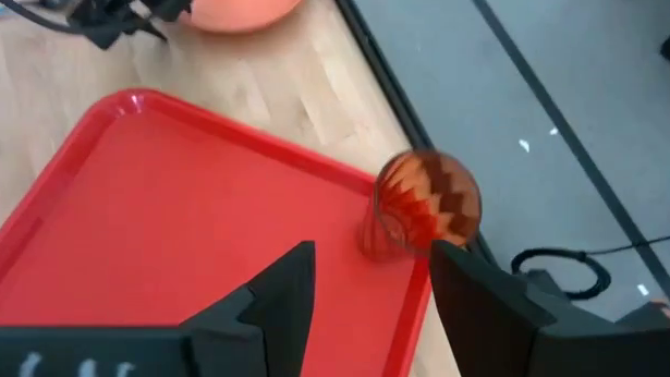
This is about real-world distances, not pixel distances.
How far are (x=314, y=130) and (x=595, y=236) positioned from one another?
4.883 feet

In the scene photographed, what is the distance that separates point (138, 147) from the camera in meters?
0.428

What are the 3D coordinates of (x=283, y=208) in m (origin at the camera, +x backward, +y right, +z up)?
(-0.424, -0.062, -0.024)

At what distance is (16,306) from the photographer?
1.172 feet

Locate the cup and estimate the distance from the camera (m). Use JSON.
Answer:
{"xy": [423, 208], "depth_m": 0.365}

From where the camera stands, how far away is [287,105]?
0.472m

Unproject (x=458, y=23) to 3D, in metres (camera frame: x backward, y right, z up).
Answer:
(-1.717, 0.601, 0.806)

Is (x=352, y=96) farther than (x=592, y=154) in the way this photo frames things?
No

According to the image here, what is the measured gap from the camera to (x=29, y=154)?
1.345 feet

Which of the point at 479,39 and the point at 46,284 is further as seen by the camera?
the point at 479,39

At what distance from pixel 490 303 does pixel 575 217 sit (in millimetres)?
1688

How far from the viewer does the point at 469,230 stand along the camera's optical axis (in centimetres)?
28.3

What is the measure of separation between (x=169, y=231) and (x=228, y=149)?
0.391 feet

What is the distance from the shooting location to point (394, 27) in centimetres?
165.8

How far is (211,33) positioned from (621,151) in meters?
1.832

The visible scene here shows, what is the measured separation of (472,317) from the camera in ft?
0.252

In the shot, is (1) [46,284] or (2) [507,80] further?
(2) [507,80]

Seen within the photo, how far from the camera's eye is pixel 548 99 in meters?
1.629
